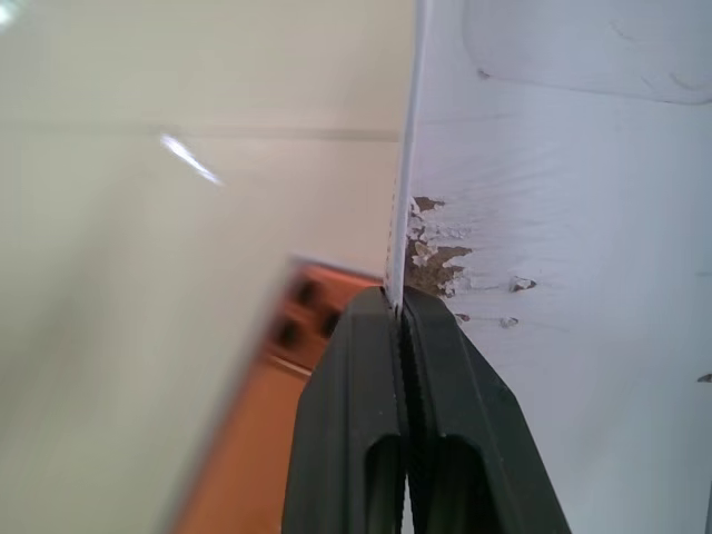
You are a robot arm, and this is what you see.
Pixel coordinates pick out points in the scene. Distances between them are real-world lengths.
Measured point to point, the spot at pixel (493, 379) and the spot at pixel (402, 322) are 0.02 m apart.
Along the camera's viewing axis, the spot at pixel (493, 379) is 0.07 m out.
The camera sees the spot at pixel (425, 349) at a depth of 0.07 m.
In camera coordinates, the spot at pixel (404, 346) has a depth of 0.08 m.
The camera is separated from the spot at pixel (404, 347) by 0.08 m.
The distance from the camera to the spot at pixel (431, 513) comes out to 0.06 m.
